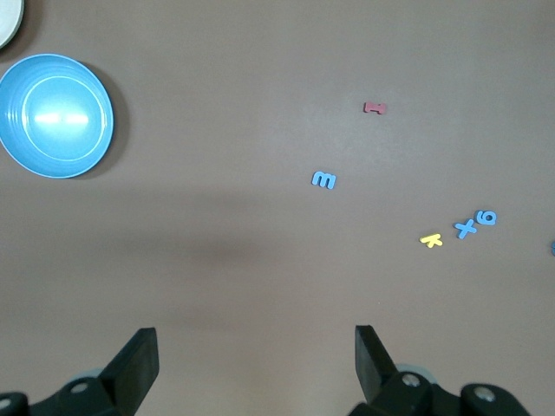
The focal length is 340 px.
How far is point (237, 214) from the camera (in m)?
0.593
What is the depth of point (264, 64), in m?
0.551
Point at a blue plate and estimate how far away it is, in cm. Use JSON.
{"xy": [56, 114], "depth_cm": 56.2}
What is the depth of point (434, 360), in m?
0.627
